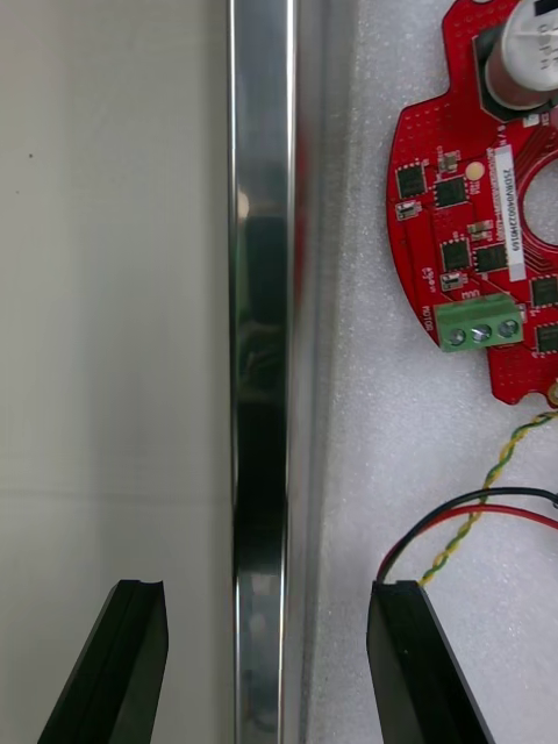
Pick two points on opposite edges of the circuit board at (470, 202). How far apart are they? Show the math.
Real size ≈ 2.8 cm
Edges: (386, 202), (523, 202)
Apparent size = 523 - 386 = 137 px
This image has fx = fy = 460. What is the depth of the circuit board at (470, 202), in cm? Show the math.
Depth = focal length * real size / apparent size = 460 * 2.8 / 137 = 9.4 cm
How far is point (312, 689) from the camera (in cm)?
13.8
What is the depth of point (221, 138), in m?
0.10
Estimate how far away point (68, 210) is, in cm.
11.2
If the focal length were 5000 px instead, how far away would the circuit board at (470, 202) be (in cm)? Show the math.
Depth = focal length * real size / apparent size = 5000 * 2.8 / 137 = 102.2 cm
